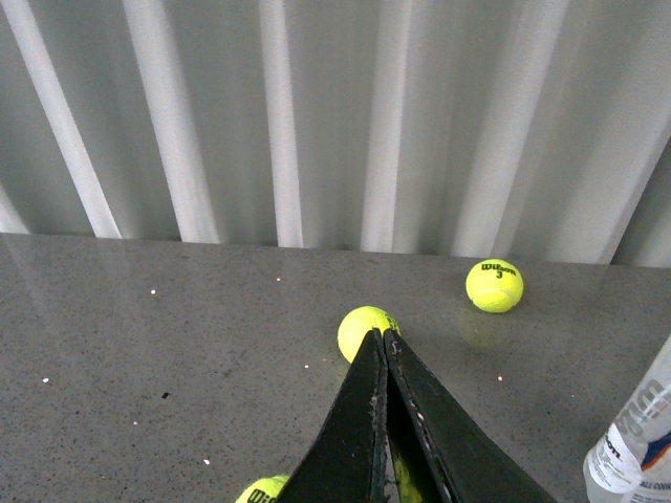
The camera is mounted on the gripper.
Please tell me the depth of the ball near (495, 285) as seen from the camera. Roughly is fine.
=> About 51 cm
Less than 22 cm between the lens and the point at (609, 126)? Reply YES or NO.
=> NO
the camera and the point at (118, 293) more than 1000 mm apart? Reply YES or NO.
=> NO
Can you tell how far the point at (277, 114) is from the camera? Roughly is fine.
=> About 53 cm
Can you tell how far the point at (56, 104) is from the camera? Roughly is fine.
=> About 53 cm
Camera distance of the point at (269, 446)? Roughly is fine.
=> About 38 cm
